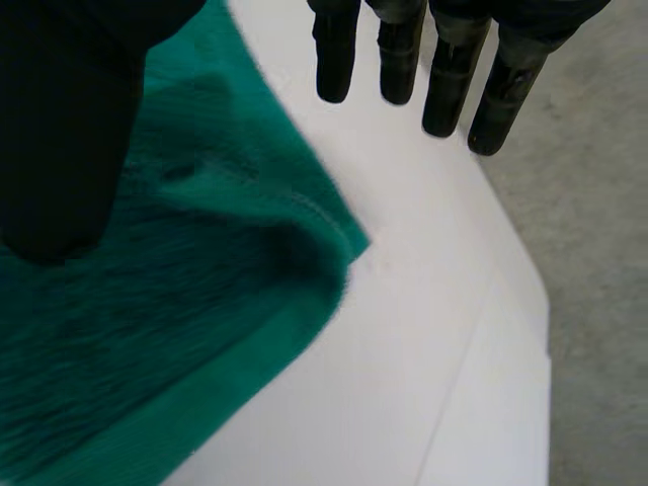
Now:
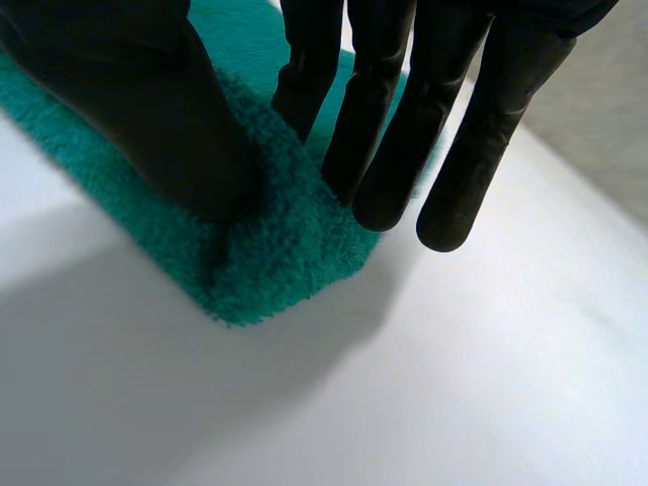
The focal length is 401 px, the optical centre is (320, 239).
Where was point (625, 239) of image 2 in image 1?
[466, 197]
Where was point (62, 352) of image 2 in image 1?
out of view
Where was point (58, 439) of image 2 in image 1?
out of view
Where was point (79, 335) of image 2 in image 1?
out of view
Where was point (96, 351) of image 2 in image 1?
out of view
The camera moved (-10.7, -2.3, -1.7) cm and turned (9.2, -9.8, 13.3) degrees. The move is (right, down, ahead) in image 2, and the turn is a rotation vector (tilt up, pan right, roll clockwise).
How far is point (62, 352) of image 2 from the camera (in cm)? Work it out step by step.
Same point in image 1: out of view, so can't triangulate
Depth ≈ 9.6 cm
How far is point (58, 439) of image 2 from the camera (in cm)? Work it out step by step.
Same point in image 1: out of view, so can't triangulate
Depth ≈ 8.6 cm
